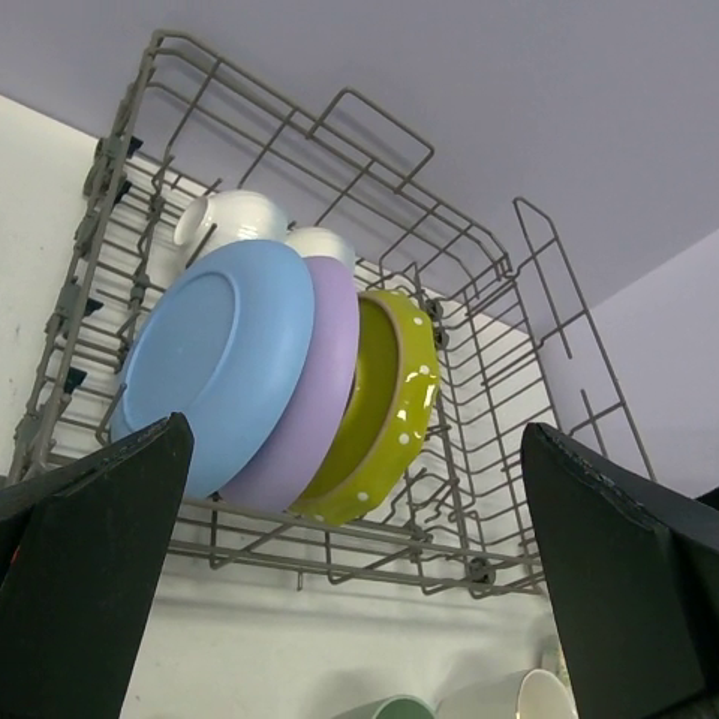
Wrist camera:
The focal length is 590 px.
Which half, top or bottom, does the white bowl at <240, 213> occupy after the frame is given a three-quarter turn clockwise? bottom
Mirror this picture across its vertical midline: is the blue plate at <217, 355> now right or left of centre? right
